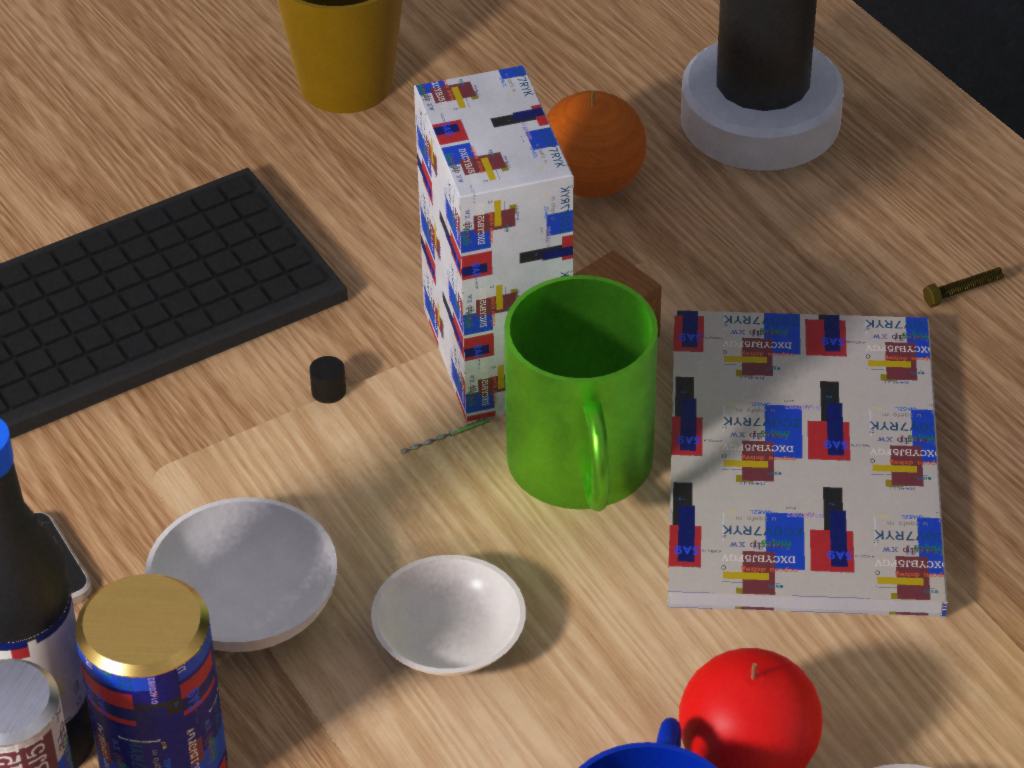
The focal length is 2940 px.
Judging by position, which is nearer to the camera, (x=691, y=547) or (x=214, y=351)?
(x=691, y=547)

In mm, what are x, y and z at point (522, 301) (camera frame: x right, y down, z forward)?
(6, -46, 1632)

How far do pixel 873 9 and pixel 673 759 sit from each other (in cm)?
180.4

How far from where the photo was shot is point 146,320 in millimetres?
1746

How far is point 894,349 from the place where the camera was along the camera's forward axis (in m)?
1.725

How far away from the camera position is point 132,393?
1.727m

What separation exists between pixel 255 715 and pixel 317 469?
17.9 cm

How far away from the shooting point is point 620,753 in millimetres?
1438

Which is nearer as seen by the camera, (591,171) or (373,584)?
(373,584)

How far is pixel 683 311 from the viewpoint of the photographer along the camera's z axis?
1750mm

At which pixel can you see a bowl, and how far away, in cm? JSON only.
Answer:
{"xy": [250, 568], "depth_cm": 162.4}

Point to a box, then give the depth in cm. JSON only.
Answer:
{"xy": [487, 219], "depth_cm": 159.9}

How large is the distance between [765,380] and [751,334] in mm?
39

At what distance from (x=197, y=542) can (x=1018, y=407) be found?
48.3 centimetres

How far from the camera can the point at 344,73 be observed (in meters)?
1.874

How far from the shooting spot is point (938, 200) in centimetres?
183.9

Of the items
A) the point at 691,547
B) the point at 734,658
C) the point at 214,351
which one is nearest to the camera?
the point at 734,658

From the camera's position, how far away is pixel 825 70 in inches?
73.82

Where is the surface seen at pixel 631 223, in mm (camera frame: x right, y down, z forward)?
(74, -100, 1827)
